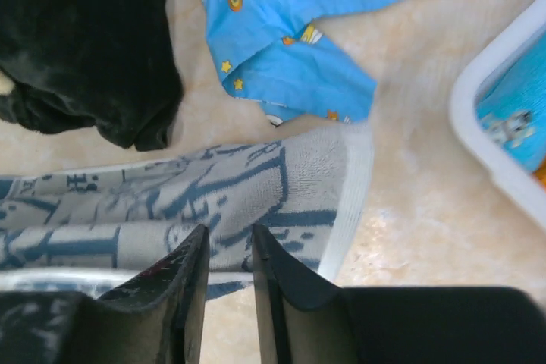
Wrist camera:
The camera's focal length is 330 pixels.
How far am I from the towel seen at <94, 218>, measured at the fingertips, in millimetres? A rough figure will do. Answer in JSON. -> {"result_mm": 229}
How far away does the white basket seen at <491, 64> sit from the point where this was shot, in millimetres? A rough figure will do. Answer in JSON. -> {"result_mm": 205}
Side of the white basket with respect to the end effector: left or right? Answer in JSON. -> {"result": "right"}
